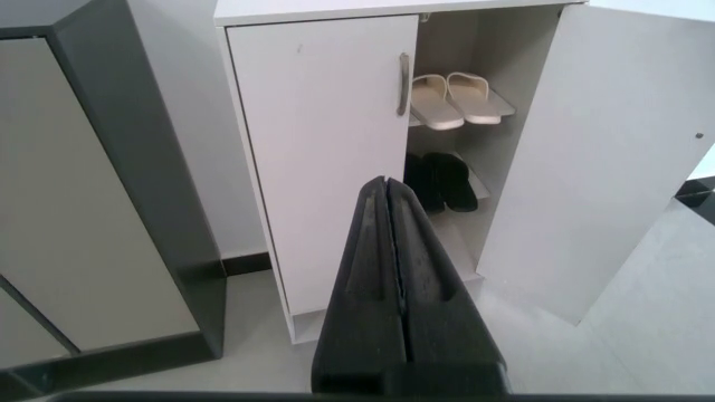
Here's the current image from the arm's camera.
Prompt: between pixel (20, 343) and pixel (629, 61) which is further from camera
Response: Pixel (20, 343).

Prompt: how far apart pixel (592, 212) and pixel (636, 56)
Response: 0.259m.

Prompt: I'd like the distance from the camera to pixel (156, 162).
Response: 0.652m.

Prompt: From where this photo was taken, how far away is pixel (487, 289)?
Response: 1.037m.

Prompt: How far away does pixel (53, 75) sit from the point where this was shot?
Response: 0.423m.

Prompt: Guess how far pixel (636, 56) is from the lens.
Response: 0.488m.

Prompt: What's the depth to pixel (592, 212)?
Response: 0.633m.

